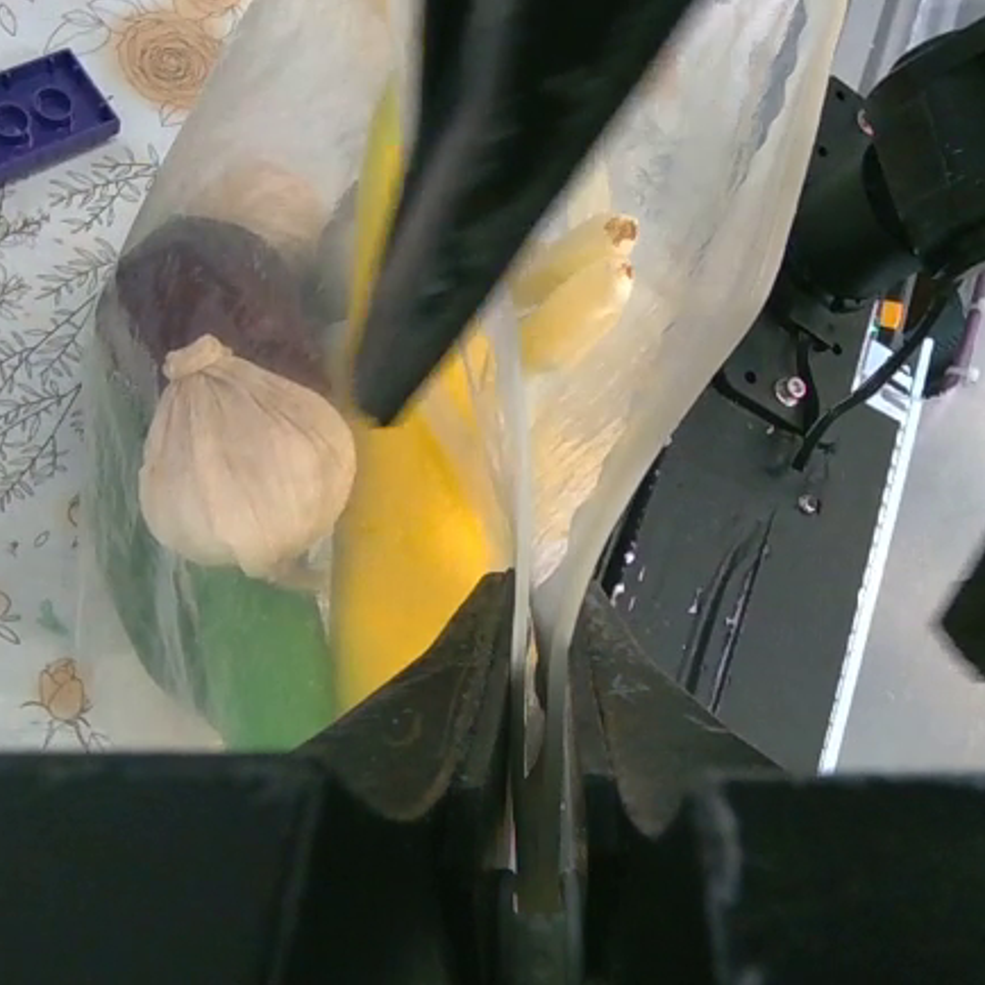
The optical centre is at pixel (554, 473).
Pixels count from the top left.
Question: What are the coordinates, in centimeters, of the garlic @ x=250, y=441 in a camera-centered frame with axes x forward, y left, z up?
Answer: (20.1, 6.2, 0.7)

